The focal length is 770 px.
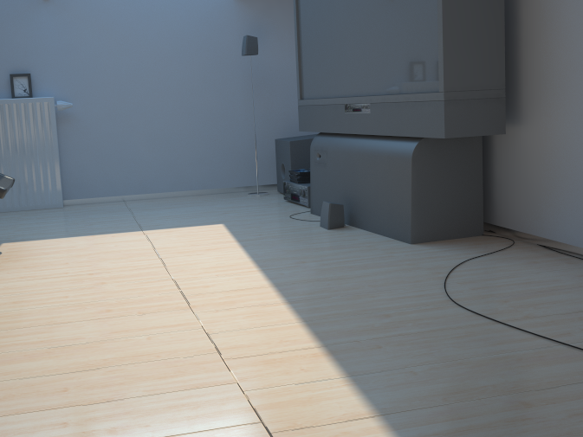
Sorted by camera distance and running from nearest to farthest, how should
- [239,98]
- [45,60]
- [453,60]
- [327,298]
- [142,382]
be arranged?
1. [142,382]
2. [327,298]
3. [453,60]
4. [45,60]
5. [239,98]

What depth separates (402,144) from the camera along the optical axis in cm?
364

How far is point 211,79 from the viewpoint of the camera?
584 cm

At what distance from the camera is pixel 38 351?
2.22m

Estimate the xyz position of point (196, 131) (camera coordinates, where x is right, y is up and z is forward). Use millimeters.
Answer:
(-730, 670, 5858)

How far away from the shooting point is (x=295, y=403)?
5.77 feet

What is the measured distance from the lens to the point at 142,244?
3892 mm

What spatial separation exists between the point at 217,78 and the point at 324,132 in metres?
1.58

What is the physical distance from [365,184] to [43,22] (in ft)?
9.48

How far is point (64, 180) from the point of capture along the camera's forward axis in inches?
222

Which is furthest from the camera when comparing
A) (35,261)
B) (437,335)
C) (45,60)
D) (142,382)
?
(45,60)

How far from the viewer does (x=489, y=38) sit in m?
3.31

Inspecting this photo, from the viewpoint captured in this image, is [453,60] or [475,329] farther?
[453,60]

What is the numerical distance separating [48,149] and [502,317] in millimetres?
3988

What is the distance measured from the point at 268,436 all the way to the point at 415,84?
2270 millimetres

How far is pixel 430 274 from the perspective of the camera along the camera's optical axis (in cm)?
295

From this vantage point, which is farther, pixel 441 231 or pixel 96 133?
pixel 96 133

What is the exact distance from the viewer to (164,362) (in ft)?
6.83

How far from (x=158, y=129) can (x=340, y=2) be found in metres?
2.14

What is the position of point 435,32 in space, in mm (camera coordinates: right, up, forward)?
(620, 803, 3305)

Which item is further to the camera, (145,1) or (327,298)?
(145,1)

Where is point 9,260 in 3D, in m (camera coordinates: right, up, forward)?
(-1.33, -0.20, 3.61)

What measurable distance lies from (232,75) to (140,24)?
78 centimetres
